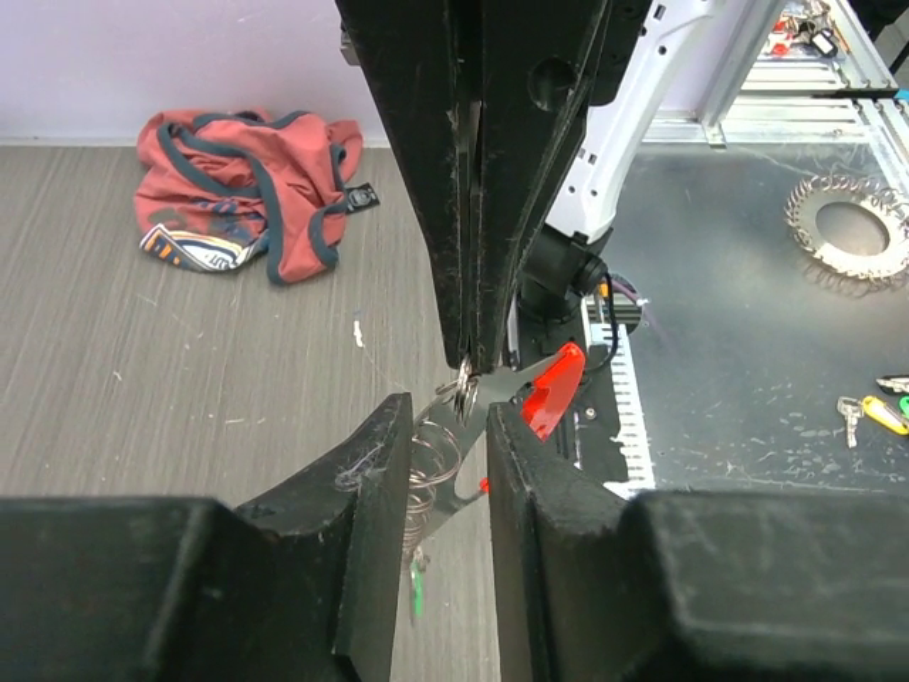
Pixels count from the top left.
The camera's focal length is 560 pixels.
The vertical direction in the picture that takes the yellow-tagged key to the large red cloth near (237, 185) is up.
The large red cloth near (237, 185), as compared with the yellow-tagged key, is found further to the left in the image.
